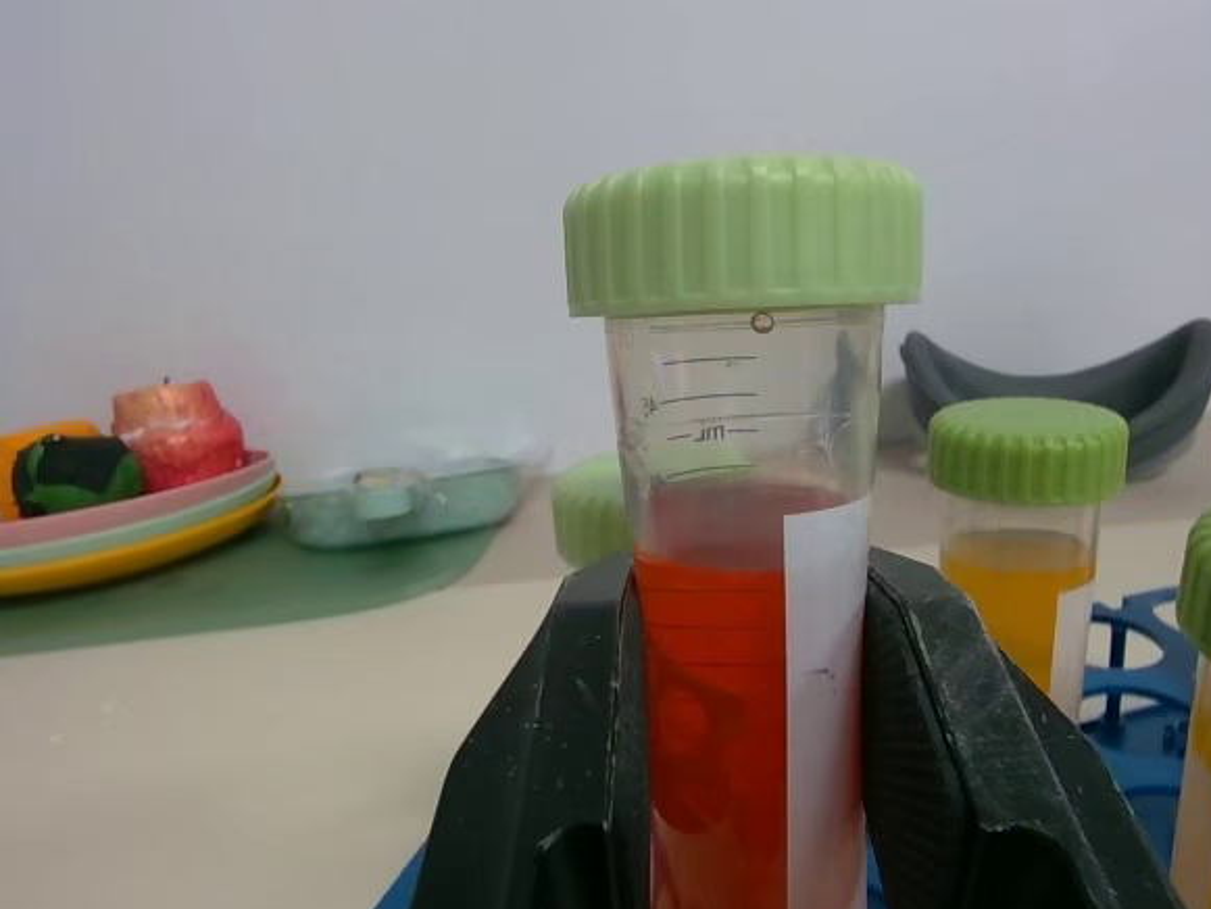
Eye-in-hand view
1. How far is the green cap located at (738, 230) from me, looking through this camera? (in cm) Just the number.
6.9
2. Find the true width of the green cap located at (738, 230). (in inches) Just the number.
0.5
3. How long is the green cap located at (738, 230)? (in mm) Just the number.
34
